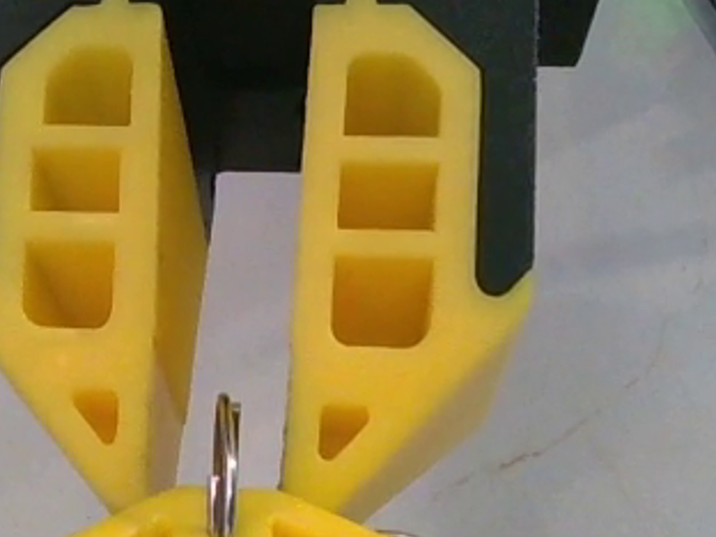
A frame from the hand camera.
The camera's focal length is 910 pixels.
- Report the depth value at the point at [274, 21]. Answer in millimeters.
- 134 millimeters
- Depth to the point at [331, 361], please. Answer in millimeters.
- 98 millimeters
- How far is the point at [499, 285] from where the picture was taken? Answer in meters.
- 0.101 meters
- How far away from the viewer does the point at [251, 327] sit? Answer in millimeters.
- 349 millimeters
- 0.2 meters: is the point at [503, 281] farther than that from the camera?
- nope
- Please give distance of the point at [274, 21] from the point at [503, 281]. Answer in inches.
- 2.3 inches
